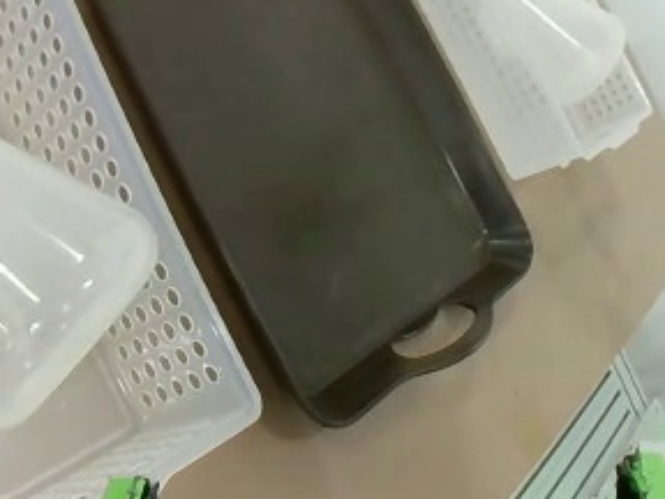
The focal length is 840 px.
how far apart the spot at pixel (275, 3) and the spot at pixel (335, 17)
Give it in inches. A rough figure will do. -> 2 inches
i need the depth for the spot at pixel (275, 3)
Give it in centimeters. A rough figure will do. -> 55 centimeters
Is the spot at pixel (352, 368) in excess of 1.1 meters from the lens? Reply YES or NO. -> NO
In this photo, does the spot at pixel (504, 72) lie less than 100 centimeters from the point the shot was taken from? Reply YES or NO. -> YES
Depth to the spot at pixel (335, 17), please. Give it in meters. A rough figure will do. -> 0.59 meters
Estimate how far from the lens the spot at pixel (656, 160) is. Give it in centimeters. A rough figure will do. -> 96 centimeters
